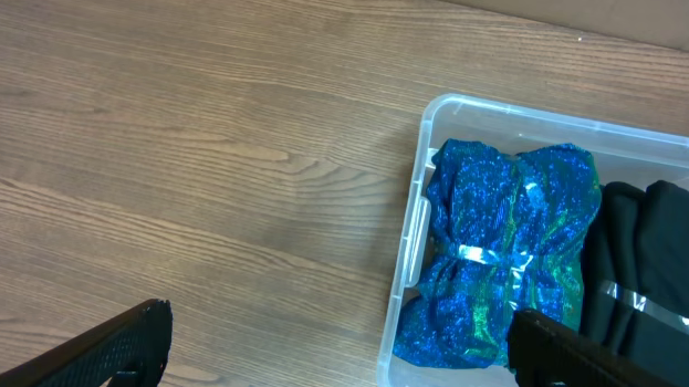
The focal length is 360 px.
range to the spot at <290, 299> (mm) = 442
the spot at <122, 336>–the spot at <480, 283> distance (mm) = 305
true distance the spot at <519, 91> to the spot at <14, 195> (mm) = 680
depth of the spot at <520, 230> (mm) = 324
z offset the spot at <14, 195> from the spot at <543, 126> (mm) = 137
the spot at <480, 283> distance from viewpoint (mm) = 323
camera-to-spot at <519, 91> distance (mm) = 468
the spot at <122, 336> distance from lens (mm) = 75
